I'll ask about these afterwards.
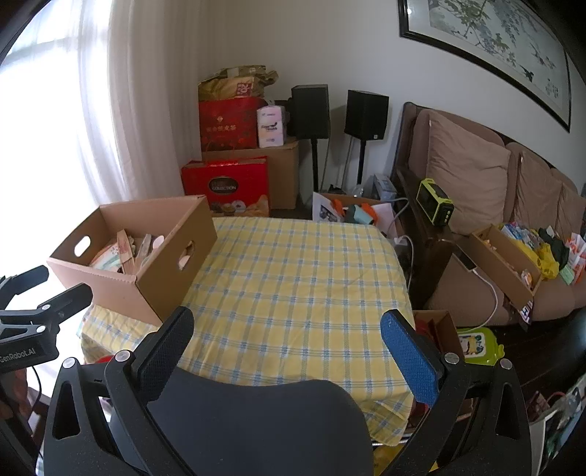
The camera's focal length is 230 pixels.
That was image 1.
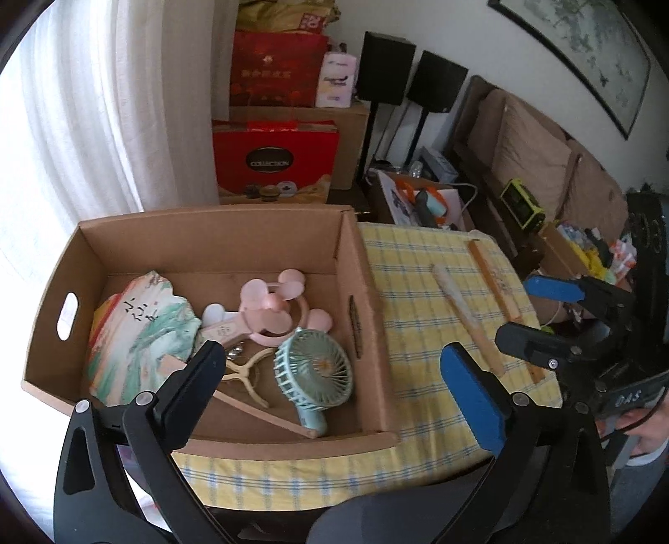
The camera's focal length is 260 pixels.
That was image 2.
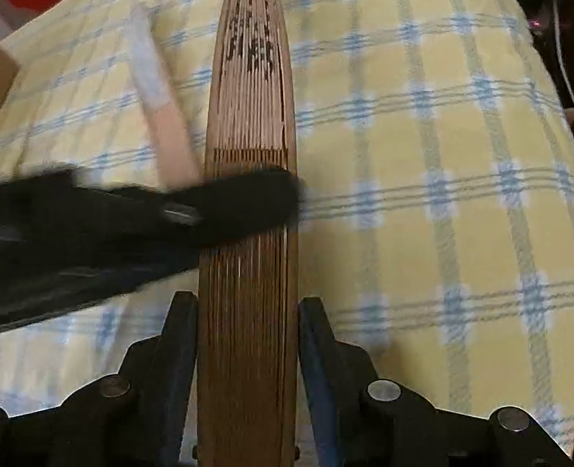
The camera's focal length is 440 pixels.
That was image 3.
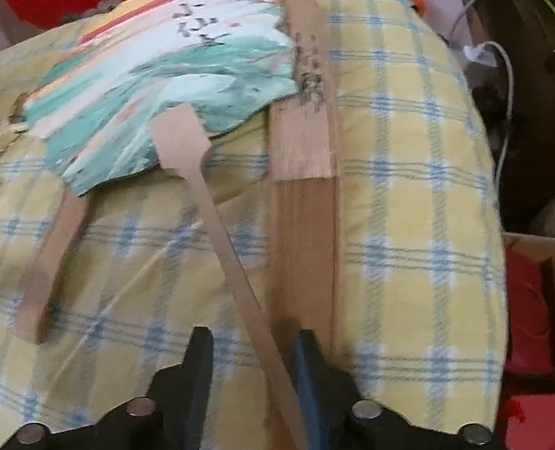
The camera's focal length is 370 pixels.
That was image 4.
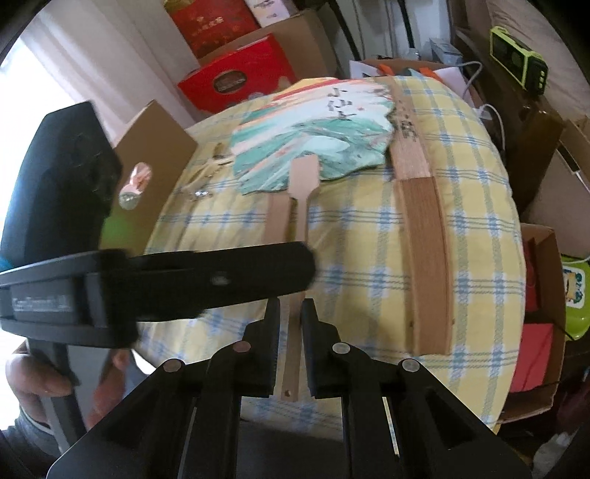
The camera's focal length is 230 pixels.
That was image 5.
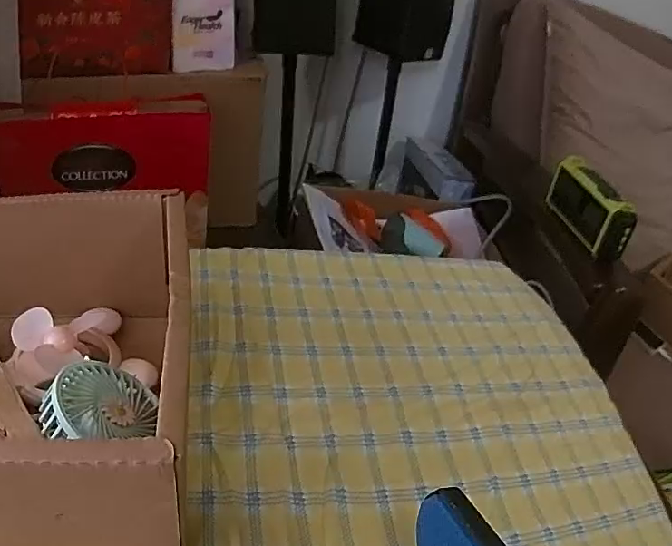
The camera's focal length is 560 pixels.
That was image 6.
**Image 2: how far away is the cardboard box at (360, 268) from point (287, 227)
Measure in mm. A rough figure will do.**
102

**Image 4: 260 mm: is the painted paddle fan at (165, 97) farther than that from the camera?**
No

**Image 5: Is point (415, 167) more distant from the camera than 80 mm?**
Yes

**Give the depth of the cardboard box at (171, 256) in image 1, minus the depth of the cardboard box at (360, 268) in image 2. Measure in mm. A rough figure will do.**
88

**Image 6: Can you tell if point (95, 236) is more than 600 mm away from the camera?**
No

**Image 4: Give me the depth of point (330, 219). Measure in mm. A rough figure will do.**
150

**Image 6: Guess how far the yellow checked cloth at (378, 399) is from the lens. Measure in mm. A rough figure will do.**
415

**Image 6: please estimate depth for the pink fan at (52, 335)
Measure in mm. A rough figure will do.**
344

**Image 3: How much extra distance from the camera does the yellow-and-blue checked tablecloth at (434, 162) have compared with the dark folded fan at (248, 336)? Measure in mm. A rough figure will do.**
49

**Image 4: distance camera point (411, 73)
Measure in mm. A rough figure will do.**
205

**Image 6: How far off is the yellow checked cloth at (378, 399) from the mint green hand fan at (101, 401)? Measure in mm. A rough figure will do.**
207

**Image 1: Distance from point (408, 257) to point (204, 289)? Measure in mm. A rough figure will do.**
599

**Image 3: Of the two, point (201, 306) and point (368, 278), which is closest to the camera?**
point (201, 306)

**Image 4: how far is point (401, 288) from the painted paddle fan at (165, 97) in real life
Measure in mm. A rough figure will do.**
158

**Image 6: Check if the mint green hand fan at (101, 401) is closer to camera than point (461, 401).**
Yes

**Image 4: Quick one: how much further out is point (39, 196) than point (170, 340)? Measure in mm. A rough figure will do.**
47

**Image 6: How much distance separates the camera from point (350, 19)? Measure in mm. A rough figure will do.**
1132

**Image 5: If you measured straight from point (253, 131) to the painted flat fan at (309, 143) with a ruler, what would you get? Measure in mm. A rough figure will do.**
87

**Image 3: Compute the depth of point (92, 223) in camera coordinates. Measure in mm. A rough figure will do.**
79

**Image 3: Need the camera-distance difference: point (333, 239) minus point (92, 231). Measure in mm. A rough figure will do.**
90

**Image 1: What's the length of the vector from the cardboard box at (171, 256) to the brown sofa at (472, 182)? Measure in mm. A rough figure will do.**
1108

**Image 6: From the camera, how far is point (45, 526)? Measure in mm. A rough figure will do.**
216

